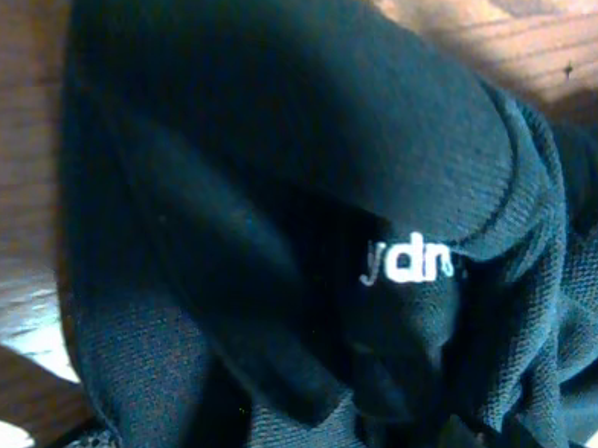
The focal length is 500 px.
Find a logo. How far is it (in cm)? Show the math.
Position in the image: (426, 258)
Edge pixels: (368, 260), (451, 255)
Apparent span = √((451 - 368)² + (260 - 255)²) = 83 px
Physical span ≈ 1.4 cm
Distance from the camera = focal length · physical span / apparent span = 500 · 1.4 / 83 = 8.4 cm
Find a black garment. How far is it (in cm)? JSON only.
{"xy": [284, 136], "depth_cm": 7.2}
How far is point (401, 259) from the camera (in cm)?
8.9
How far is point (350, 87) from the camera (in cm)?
6.7
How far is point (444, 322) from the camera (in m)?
0.091
